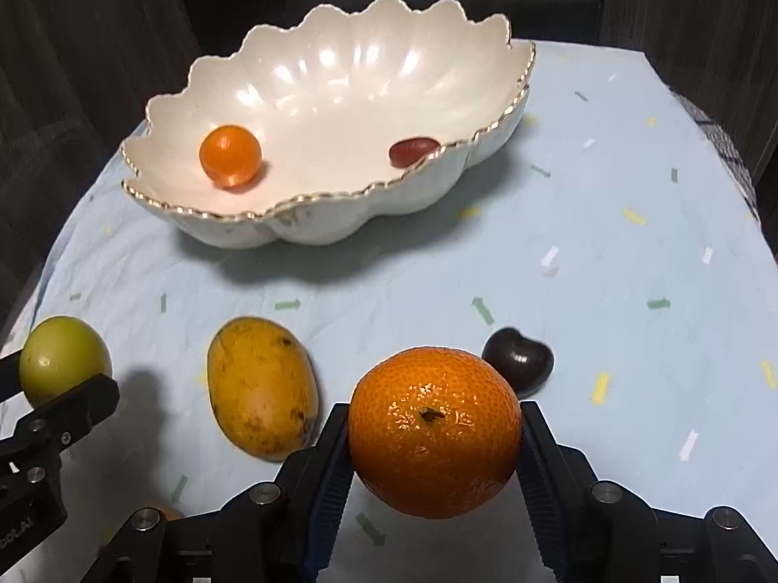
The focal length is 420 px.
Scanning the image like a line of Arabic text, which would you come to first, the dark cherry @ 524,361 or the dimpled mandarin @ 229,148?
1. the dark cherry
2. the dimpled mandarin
1
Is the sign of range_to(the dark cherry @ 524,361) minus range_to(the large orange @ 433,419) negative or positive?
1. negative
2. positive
2
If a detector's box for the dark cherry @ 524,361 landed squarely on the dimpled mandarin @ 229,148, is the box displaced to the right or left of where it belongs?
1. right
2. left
2
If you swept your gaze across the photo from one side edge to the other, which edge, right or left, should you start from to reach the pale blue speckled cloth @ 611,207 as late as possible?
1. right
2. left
2
